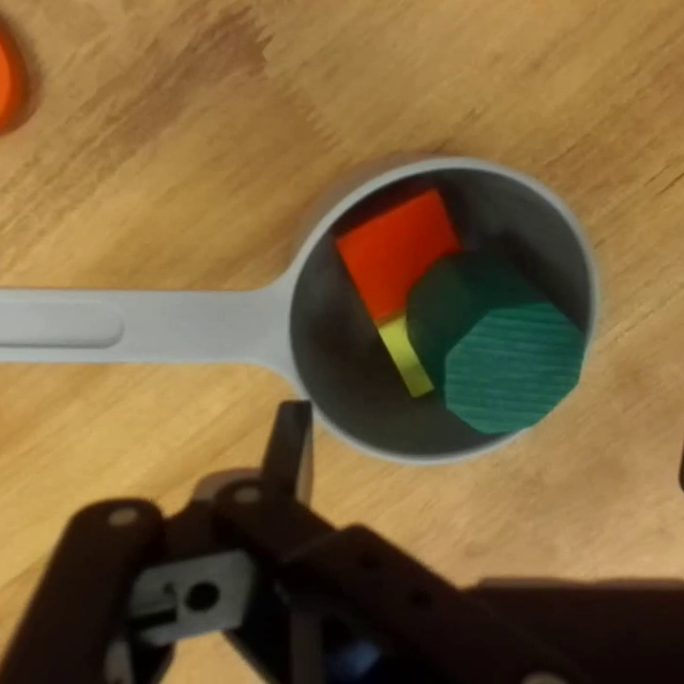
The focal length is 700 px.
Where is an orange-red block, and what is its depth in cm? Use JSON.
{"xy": [397, 251], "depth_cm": 19.6}
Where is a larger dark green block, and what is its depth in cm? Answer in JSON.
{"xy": [512, 368], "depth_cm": 17.2}
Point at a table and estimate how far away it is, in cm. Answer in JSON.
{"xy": [123, 165], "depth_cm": 21.0}
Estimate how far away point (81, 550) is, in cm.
9.9
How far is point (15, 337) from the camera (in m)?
0.168
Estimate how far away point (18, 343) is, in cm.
16.9
